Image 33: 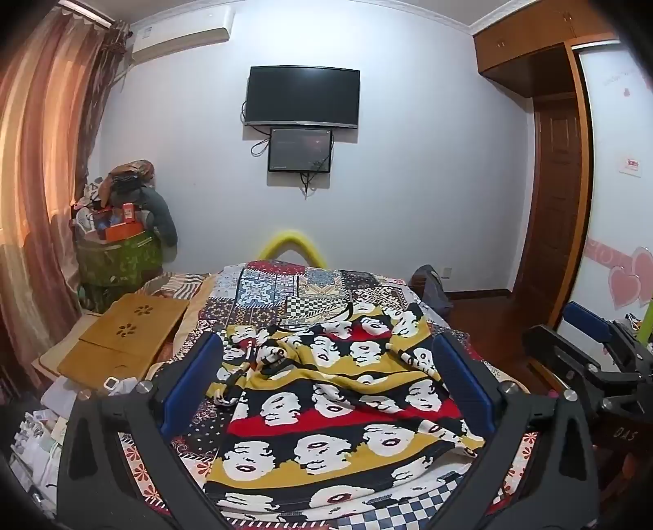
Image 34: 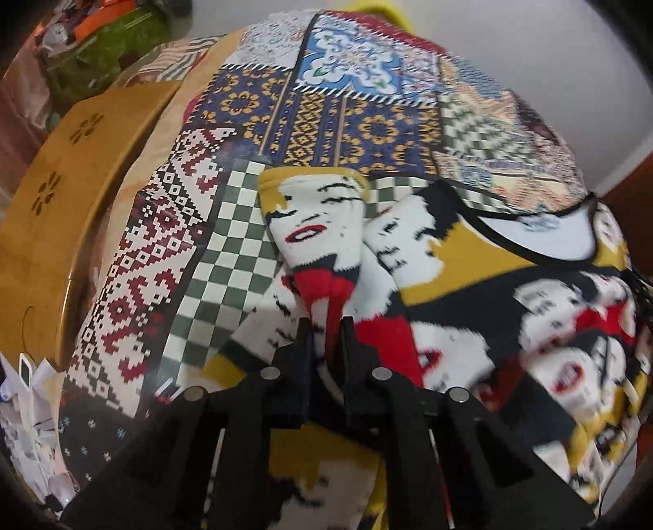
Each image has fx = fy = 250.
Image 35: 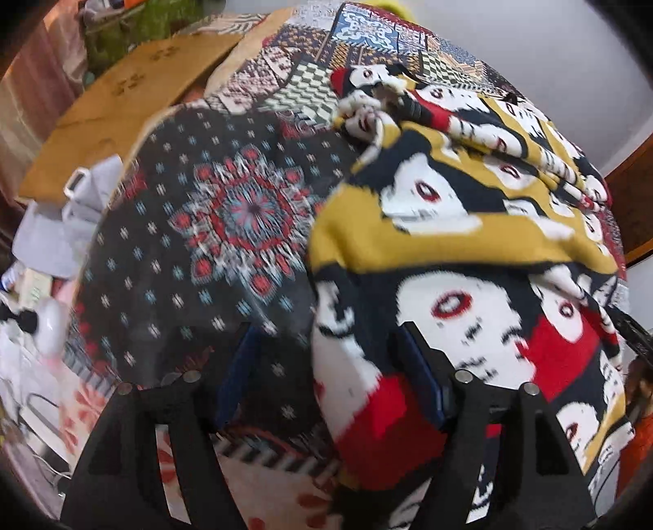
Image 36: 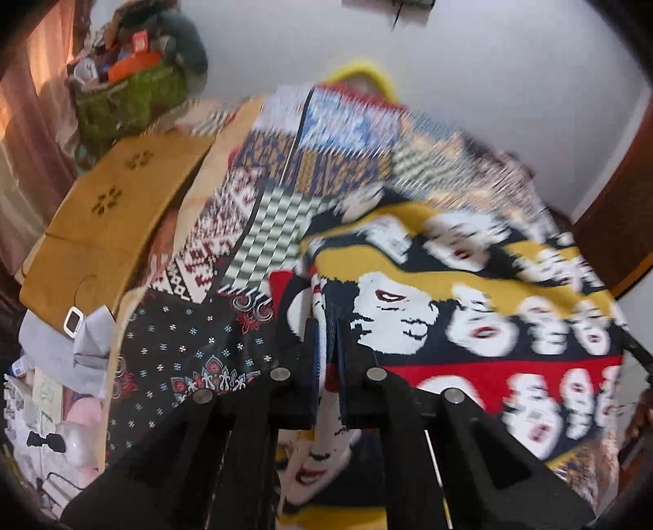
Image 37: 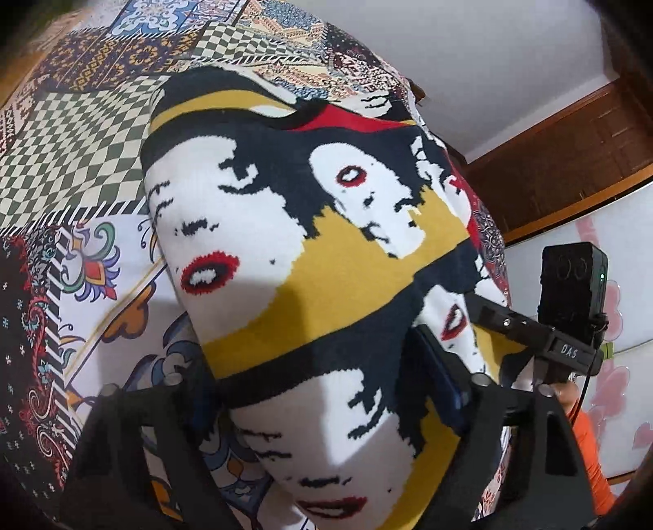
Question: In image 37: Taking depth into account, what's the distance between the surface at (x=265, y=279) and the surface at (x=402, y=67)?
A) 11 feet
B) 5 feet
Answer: B

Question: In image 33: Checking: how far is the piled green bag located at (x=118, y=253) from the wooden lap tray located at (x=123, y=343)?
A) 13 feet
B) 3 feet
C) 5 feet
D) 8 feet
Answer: B

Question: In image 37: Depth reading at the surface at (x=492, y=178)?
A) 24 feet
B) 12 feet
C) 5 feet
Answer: C

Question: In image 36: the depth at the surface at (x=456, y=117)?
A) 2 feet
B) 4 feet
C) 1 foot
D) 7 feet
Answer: B

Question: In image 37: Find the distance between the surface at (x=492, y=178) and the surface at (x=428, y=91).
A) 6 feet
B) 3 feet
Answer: B

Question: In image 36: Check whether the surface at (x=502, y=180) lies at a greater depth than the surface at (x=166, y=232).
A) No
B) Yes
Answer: B

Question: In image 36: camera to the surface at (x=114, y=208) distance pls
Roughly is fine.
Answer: 1 foot

